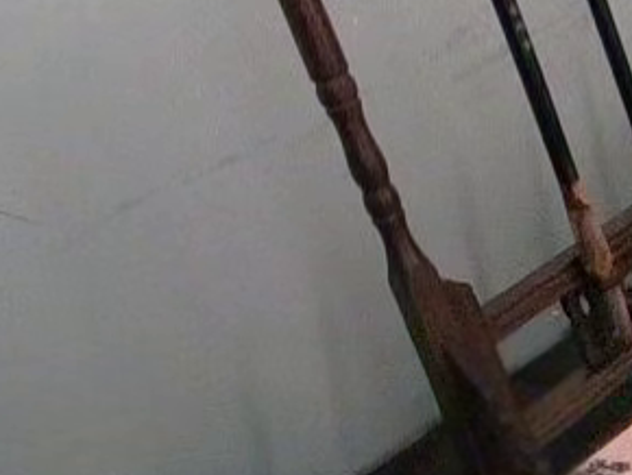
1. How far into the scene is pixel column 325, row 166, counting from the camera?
Roughly 0.384 metres
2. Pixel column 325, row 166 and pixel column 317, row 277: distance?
Roughly 0.052 metres
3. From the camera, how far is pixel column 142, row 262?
Roughly 0.367 metres
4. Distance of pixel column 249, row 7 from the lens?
Roughly 0.357 metres
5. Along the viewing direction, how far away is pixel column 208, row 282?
Roughly 0.379 metres
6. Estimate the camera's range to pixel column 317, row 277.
Roughly 0.397 metres
